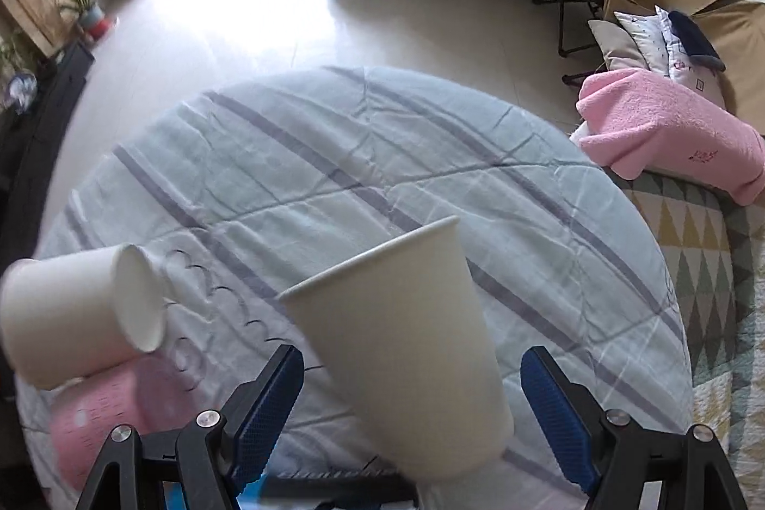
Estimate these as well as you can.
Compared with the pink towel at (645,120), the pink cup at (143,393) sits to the left in the photo.
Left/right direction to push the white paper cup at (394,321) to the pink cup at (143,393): left.
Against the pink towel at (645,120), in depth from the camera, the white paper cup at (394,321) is closer.
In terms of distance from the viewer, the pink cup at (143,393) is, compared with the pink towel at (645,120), closer.
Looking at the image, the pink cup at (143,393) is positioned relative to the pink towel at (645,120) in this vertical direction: down.
